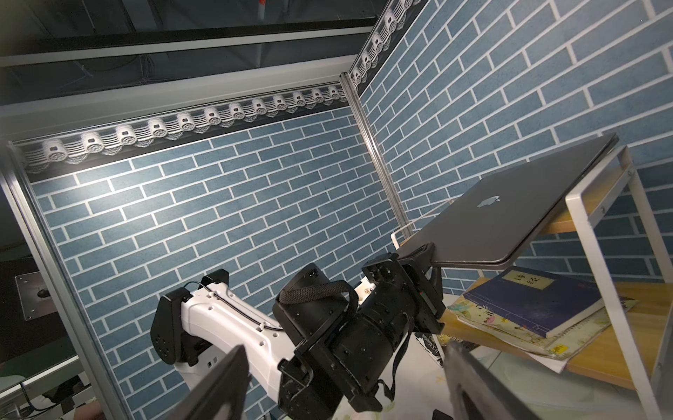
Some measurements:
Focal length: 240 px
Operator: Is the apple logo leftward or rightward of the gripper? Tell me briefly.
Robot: Should be right.
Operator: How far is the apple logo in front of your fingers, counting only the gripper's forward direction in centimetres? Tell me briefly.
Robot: Something like 26.0 cm.
